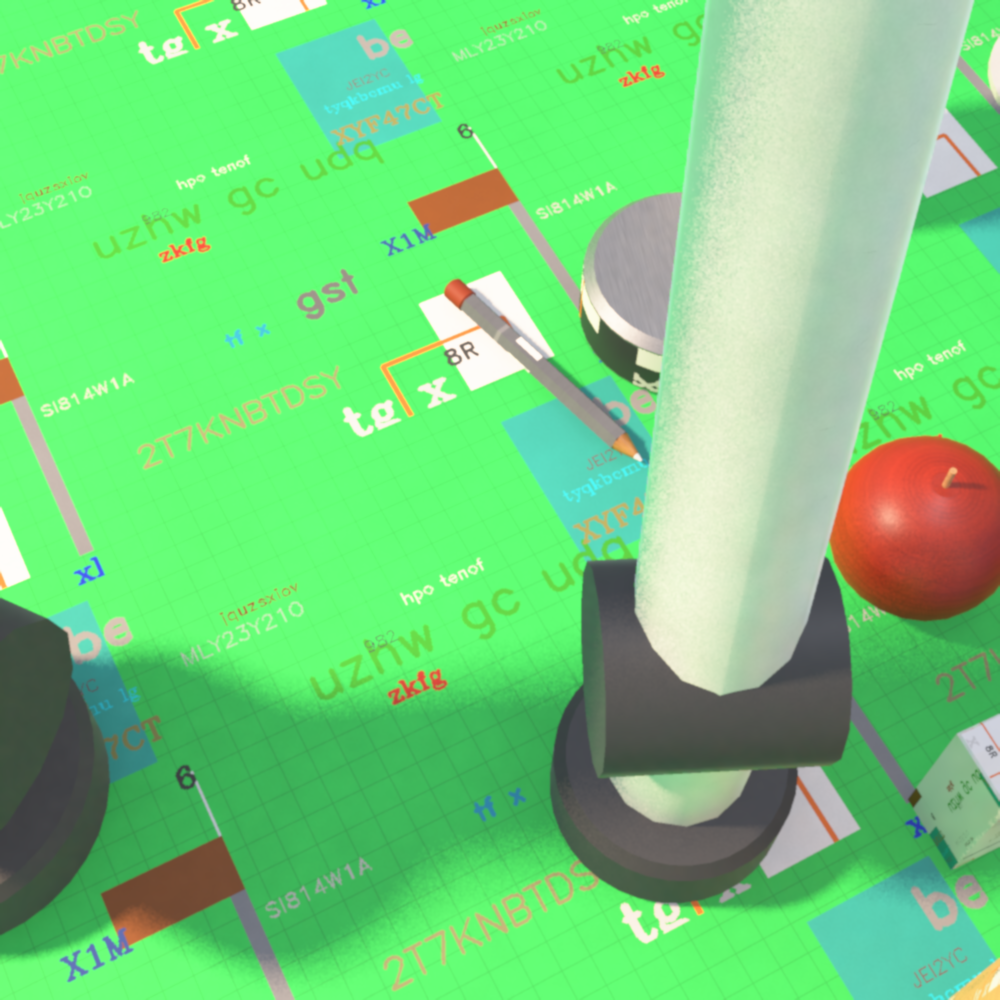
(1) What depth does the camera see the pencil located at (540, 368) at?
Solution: 64.5 centimetres
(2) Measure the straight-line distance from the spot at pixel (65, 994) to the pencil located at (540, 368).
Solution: 29.5 centimetres
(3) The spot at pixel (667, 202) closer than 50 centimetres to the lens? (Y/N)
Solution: N
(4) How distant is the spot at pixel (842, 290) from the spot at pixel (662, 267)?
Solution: 31.9 centimetres
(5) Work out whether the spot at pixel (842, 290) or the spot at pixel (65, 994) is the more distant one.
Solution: The spot at pixel (65, 994)
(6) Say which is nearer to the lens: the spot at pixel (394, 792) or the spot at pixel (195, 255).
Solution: The spot at pixel (394, 792)
